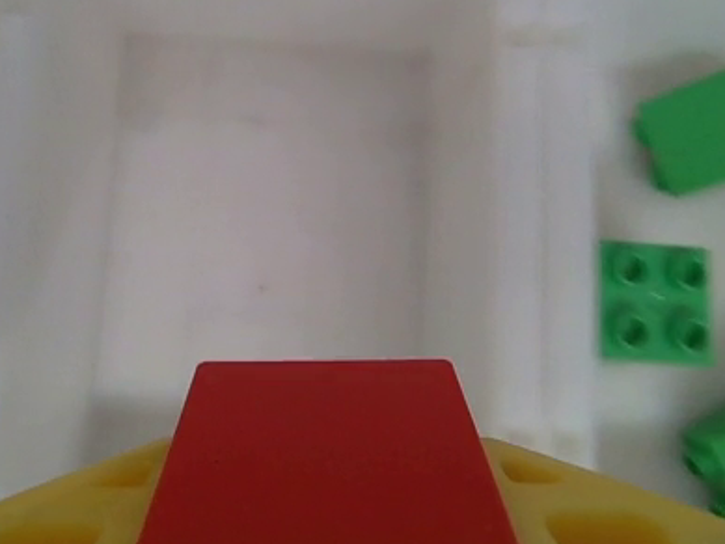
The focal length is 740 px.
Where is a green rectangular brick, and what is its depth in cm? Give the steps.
Pixel: (653, 282)
Edges: (656, 244), (656, 360)
Span in pixels = 360 - 244 = 116 px
Real span: about 3.1 cm
Depth = focal length * real span / span in pixels = 740 * 3.1 / 116 = 19.8 cm
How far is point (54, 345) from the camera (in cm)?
18.4
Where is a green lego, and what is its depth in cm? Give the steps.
Pixel: (707, 133)
Edges: (685, 87), (723, 182)
Span in pixels = sqrt((723 - 685)^2 + (182 - 87)^2) = 102 px
Real span: about 3.0 cm
Depth = focal length * real span / span in pixels = 740 * 3.0 / 102 = 21.8 cm
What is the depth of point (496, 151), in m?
0.158
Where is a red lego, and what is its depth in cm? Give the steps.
Pixel: (325, 518)
Edges: (150, 507), (504, 507)
Span in pixels = 504 - 150 = 354 px
Real span: about 3.2 cm
Depth = focal length * real span / span in pixels = 740 * 3.2 / 354 = 6.7 cm
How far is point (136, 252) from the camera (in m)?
0.225
